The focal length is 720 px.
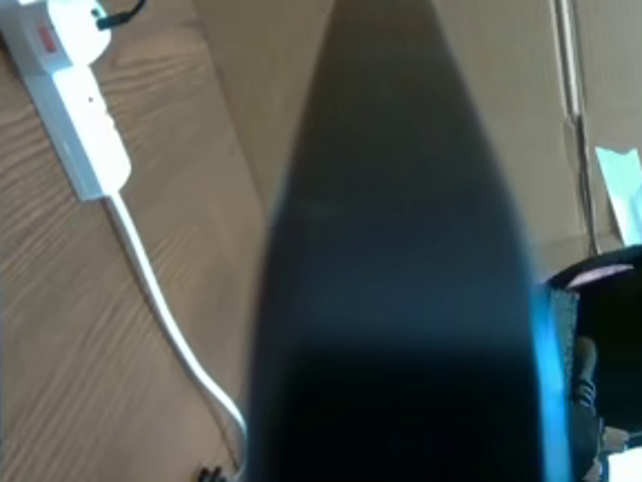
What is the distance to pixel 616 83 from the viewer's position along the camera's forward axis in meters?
0.882

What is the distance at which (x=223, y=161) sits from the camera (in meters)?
0.894

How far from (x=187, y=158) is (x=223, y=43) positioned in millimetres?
191

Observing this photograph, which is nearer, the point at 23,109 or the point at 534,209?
the point at 23,109

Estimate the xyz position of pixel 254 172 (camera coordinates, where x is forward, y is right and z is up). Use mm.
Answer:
(975, -86, 90)

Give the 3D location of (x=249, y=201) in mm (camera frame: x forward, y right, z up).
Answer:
(961, -90, 51)

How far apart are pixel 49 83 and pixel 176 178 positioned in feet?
0.736

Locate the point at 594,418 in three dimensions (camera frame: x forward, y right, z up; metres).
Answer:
(0.233, 0.092, -0.060)

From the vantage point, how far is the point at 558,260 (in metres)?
0.984

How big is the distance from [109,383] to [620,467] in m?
0.398

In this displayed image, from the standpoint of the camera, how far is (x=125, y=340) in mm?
612

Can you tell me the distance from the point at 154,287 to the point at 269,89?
14.15 inches

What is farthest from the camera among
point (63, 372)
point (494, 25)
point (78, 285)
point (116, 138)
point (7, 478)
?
point (494, 25)

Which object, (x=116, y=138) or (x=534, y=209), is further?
(x=534, y=209)

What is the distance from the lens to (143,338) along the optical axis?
0.640m

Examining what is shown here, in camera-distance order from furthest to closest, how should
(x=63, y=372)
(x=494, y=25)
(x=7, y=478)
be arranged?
(x=494, y=25) > (x=63, y=372) > (x=7, y=478)

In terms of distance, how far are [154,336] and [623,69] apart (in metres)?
0.640

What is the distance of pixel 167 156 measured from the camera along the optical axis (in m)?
0.756

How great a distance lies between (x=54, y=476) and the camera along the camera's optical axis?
0.495m

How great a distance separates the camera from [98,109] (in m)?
0.591

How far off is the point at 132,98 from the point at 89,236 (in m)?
0.173

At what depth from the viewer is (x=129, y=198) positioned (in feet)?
2.181

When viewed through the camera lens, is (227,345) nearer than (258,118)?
Yes
